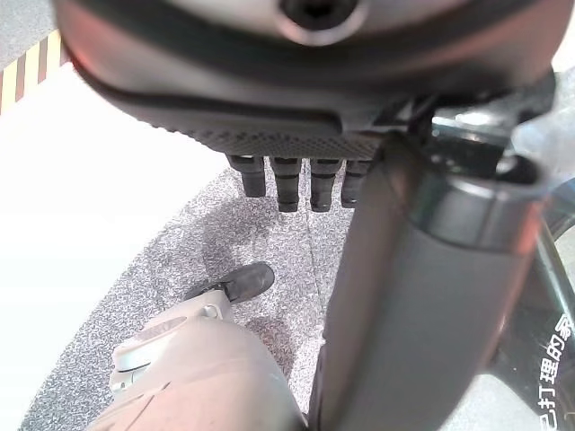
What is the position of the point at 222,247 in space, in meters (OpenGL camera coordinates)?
(-0.166, -0.048, -0.578)

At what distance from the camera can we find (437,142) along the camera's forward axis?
53mm

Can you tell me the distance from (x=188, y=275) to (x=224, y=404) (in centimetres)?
47.3

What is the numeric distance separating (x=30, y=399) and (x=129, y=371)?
1.342 feet

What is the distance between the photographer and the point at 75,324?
0.51 m

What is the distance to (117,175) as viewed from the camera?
1.830ft

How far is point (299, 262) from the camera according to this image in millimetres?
601

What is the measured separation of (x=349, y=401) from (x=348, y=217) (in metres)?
0.57

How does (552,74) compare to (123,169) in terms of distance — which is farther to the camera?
(123,169)

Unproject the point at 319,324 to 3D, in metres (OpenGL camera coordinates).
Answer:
(0.042, -0.217, -0.591)

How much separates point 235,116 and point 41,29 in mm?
852

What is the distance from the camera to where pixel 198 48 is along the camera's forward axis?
0.157ft

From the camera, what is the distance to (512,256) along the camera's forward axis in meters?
0.05

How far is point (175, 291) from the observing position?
54.9 cm

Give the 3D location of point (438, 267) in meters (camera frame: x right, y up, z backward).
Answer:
(0.027, -0.008, -0.053)

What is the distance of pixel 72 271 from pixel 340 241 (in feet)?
1.78

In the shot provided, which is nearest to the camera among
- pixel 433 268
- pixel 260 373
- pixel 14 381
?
pixel 433 268

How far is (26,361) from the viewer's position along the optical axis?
1.592 feet

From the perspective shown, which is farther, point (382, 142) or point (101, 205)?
point (101, 205)

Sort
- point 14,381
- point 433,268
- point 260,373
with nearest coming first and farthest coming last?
point 433,268 < point 260,373 < point 14,381

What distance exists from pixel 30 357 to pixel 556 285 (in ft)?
2.75

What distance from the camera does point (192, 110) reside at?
60 millimetres
